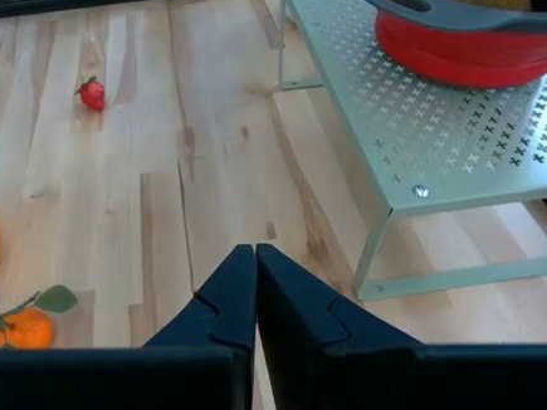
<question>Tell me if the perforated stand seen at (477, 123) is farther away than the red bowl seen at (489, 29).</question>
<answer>Yes.</answer>
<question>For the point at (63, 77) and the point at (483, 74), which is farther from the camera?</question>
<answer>point at (63, 77)</answer>
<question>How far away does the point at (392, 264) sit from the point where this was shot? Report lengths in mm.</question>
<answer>393</answer>
